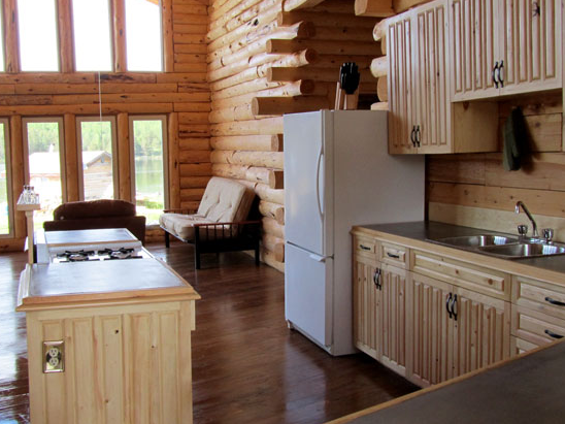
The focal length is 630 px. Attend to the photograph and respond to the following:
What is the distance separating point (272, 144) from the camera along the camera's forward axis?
679 cm

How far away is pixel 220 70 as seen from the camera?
9614 mm

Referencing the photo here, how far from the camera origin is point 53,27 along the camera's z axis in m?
9.51

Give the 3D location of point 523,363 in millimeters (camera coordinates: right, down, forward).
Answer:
(632, 398, 1687)

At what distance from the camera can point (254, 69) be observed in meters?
8.00

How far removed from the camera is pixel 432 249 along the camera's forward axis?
11.7 ft

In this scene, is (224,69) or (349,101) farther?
(224,69)

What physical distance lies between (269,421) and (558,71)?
2.27 m

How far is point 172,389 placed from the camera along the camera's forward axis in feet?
8.33

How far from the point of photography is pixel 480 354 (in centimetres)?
325

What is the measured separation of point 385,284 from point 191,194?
6670 millimetres

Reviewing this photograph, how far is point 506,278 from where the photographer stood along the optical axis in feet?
10.0

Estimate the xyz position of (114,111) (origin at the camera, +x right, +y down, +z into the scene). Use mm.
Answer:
(-2631, -1570, 9839)

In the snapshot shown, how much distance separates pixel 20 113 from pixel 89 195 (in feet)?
5.20

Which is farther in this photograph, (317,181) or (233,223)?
(233,223)

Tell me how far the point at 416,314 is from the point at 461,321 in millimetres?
413

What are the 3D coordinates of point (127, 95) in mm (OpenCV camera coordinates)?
(-2441, -1832, 9864)

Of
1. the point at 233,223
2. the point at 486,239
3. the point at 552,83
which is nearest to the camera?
the point at 552,83

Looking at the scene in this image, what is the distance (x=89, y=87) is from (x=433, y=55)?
697 cm

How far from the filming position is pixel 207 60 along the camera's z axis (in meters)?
10.2

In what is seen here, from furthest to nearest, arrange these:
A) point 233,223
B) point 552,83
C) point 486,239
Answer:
point 233,223 → point 486,239 → point 552,83

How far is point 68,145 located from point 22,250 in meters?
1.73
